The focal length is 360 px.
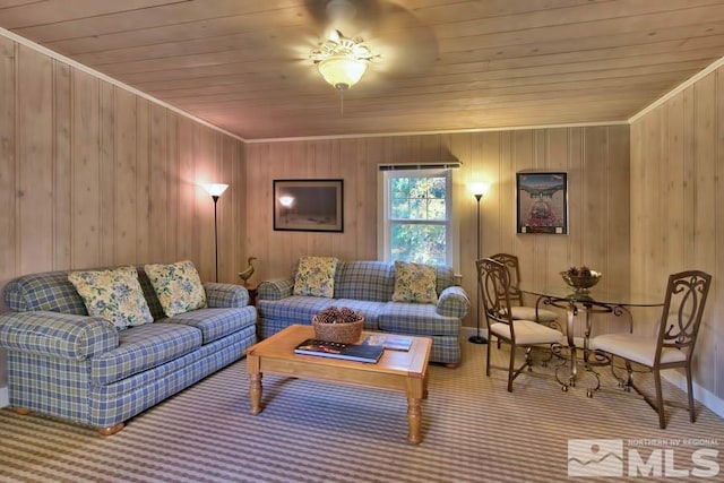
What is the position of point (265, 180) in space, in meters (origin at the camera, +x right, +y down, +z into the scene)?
(-1.29, -0.82, 4.88)

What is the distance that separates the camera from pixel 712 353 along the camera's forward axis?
2.56 metres

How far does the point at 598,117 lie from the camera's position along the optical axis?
3732 mm

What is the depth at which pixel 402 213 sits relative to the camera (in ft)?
14.6

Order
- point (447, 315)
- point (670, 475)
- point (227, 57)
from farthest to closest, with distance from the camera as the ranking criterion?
point (447, 315)
point (227, 57)
point (670, 475)

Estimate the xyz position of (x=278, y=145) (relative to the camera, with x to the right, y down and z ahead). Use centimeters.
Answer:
(-110, -127, 483)

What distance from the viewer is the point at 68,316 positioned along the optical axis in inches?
87.4

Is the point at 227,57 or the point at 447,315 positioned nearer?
the point at 227,57

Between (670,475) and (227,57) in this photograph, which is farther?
(227,57)

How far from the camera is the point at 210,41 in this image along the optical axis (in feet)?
7.50

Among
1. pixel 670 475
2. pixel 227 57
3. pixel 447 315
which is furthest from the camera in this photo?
pixel 447 315

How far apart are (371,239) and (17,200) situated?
321 centimetres

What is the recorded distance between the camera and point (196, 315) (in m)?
3.05

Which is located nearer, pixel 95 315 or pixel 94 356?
pixel 94 356

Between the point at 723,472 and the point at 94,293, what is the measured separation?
3878 mm

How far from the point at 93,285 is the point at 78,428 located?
912 millimetres

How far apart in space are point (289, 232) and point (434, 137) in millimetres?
2197

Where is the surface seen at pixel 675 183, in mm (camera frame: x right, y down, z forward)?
(2572, -473, 2990)

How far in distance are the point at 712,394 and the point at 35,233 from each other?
4.83 metres

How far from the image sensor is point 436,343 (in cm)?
326

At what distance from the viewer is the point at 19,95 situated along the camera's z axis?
8.00 ft

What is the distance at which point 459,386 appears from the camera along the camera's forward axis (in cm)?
289

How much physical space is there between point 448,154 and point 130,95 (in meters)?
3.25
